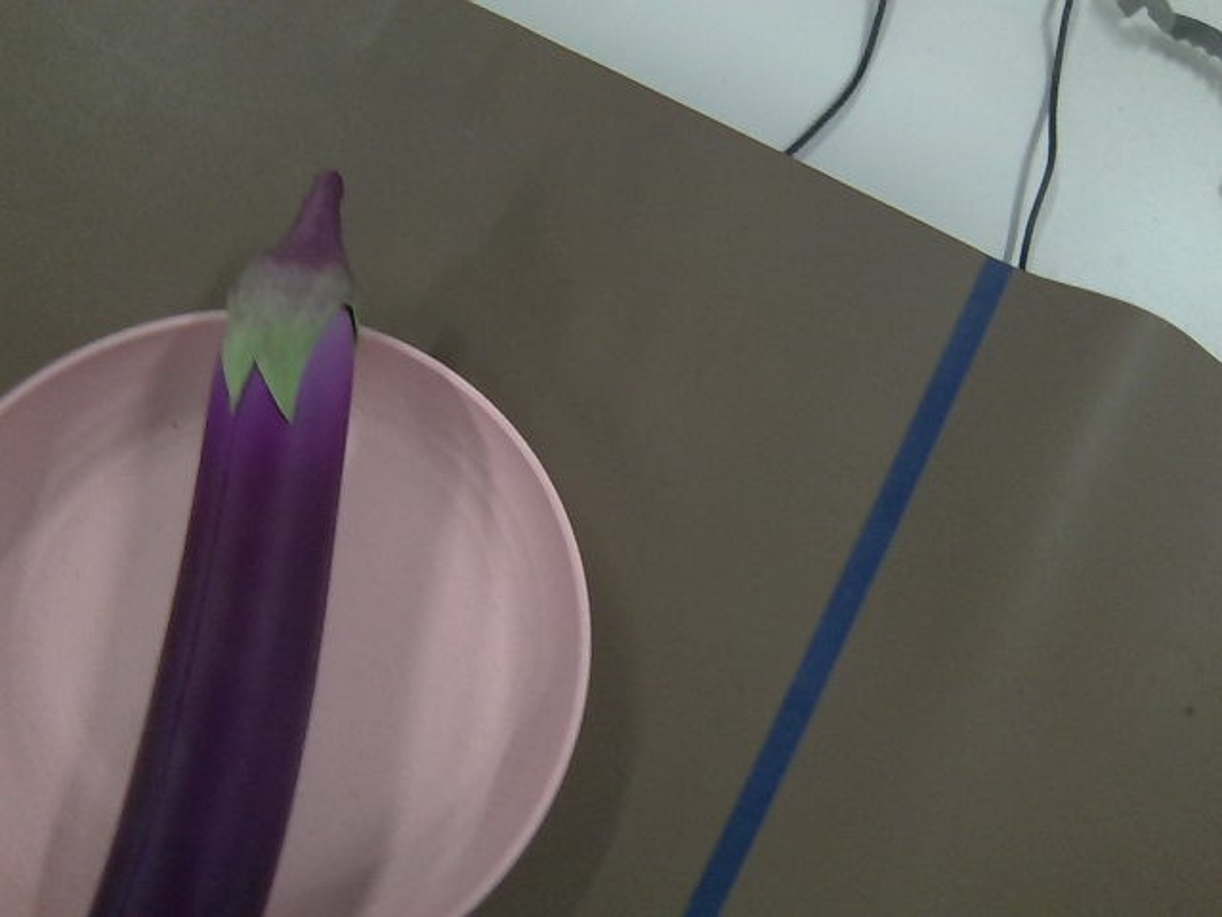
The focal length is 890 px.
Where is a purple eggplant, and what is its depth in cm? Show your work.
Position in the image: (251, 629)
Opposite edges: (186, 538), (330, 570)
Apparent size = √((330 - 186)² + (570 - 538)²) = 148 px
Actual size ≈ 3.7 cm
Distance = focal length · actual size / apparent size = 890 · 3.7 / 148 = 22.2 cm
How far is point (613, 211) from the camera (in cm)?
30.4
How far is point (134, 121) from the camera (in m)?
0.299
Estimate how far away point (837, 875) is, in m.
0.276
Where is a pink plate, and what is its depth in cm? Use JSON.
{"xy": [459, 629], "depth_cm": 27.5}
